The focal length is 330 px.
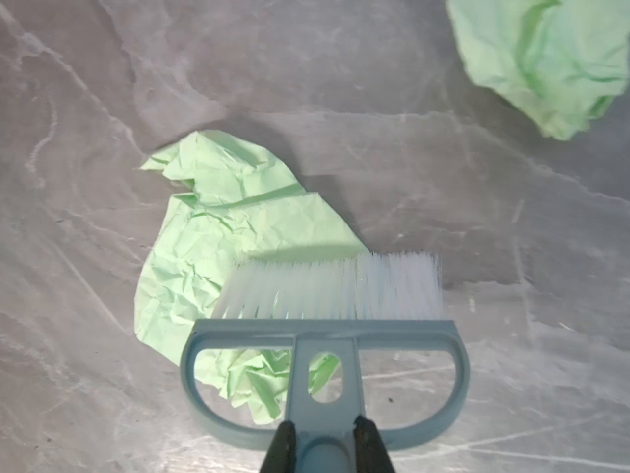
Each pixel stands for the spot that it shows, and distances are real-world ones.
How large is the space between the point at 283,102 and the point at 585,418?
0.679ft

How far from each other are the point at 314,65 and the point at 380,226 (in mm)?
86

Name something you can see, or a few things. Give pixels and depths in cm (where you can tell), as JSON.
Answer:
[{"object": "brush", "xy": [325, 295]}, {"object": "pale green scrap", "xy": [212, 229], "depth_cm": 17.3}]

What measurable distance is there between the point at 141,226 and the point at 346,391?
0.473 feet

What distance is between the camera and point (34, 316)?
19.1 centimetres

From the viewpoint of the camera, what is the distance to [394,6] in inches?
6.81

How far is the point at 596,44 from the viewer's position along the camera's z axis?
0.436 ft

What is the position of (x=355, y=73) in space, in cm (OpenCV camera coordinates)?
(2.1, -7.8, 17.4)

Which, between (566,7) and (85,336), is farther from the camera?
(85,336)

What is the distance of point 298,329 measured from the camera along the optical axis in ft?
0.405

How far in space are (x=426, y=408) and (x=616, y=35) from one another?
171 mm

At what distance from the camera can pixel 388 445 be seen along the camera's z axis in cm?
9.2

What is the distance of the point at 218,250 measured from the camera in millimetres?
173

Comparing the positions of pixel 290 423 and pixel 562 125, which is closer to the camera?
pixel 290 423

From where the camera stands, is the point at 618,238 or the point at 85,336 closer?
the point at 618,238

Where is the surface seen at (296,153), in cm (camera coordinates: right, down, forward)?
(-1.0, -4.0, 17.5)

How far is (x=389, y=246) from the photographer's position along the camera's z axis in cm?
16.6

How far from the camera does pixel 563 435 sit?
5.89 inches
